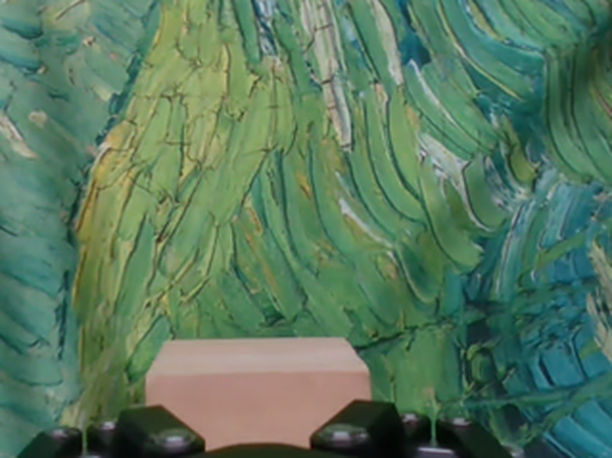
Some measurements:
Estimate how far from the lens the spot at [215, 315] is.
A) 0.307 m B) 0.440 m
A) 0.307 m

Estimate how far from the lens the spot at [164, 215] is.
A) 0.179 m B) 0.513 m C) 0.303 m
C) 0.303 m

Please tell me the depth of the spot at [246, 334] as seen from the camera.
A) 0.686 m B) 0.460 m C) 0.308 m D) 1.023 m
C) 0.308 m

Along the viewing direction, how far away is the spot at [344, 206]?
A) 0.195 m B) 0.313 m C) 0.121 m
B) 0.313 m

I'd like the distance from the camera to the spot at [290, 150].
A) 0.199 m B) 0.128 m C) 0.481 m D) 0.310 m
D) 0.310 m

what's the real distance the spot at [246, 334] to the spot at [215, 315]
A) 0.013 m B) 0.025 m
A) 0.013 m

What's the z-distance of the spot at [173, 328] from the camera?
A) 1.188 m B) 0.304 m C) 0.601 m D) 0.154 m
B) 0.304 m

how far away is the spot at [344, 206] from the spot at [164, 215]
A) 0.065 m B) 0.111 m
A) 0.065 m

